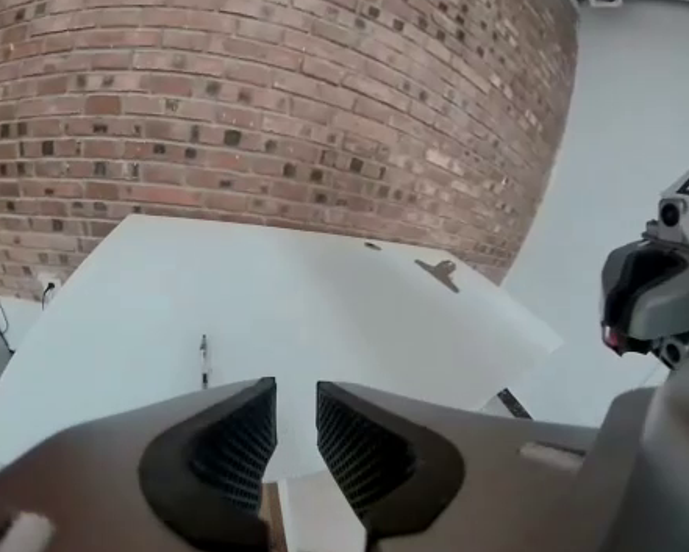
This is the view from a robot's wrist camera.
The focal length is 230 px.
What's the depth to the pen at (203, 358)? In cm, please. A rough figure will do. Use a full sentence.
From where the picture was taken, the pen at (203, 358) is about 23 cm away.

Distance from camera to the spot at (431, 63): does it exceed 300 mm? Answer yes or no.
Yes

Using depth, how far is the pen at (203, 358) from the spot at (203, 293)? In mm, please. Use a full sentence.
The 3D distance between the pen at (203, 358) and the spot at (203, 293) comes to 132 mm.

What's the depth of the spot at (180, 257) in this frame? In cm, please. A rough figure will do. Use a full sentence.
The camera sees the spot at (180, 257) at a depth of 38 cm.

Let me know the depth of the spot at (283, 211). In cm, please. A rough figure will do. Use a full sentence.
Seen from the camera, the spot at (283, 211) lies at a depth of 69 cm.

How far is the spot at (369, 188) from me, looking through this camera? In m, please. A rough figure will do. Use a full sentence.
From the viewpoint of this photo, the spot at (369, 188) is 0.77 m away.

